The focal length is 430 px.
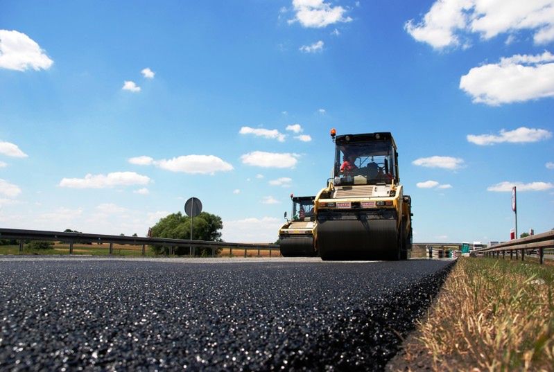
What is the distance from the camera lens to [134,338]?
4.84 feet

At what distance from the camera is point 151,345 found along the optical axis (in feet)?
4.64

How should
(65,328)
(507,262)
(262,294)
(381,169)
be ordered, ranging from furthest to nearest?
(381,169) → (507,262) → (262,294) → (65,328)

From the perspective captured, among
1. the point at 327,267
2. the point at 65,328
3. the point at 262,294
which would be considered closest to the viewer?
the point at 65,328

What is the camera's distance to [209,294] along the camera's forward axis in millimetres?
2508

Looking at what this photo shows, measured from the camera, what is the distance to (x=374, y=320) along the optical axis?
2.26 metres

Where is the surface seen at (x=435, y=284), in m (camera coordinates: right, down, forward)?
(1.65, 1.03, 4.47)

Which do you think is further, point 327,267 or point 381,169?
point 381,169

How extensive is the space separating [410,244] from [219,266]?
11265 millimetres

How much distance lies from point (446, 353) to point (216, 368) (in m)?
1.08

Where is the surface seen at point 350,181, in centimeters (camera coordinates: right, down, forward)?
(210, -12, 1224)

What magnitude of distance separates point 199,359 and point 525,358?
1.10m

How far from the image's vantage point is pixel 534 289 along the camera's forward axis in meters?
3.20

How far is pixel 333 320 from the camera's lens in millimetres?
1987

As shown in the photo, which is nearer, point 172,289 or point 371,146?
point 172,289

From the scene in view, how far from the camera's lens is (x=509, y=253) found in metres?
18.3

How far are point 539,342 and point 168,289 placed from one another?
1957 mm

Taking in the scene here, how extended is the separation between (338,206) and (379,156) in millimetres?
2888

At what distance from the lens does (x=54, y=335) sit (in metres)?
1.45

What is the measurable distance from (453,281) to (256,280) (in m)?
2.45

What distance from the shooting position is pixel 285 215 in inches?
810

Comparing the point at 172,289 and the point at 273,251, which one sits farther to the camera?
the point at 273,251

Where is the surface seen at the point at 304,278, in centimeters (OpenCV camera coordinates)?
(24, 81, 374)
